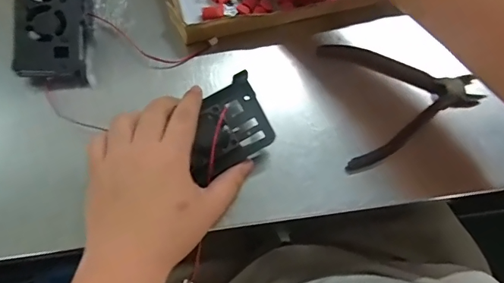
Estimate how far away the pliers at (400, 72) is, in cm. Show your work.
Edges: (316, 49), (486, 96)
Actual size across the view ~ 16.8 cm
Size in the image = sqrt((486 - 316)**2 + (96 - 49)**2) = 176 px
Focal length ~ 440 px
Distance from the camera = focal length * actual size / size in the image = 440 * 16.8 / 176 = 42.0 cm
